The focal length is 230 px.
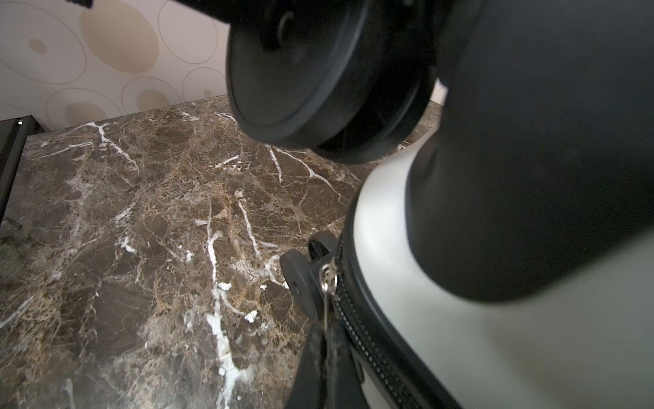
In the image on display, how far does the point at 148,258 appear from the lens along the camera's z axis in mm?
230

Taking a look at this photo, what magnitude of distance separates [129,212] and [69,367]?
0.488ft

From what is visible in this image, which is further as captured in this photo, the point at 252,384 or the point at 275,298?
the point at 275,298

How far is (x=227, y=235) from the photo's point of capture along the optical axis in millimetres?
253

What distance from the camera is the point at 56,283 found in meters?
0.21

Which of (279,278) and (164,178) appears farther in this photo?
(164,178)

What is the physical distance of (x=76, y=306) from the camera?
0.649ft

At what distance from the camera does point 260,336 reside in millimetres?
188

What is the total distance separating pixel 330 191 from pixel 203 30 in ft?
1.43

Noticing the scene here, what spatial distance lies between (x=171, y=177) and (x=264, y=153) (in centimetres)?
12.8

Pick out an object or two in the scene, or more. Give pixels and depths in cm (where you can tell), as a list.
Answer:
- zipper band (368, 340)
- slider (327, 274): 9.7 cm

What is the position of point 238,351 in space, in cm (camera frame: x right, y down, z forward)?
(-6.9, 10.9, 18.0)

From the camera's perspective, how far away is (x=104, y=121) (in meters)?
0.40

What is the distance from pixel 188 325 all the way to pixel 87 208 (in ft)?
0.67

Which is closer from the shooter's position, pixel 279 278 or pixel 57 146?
pixel 279 278

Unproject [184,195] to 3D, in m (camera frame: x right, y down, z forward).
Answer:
(-0.180, -0.009, 0.290)

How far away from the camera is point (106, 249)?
23.5 cm

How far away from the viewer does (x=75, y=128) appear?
0.38 metres
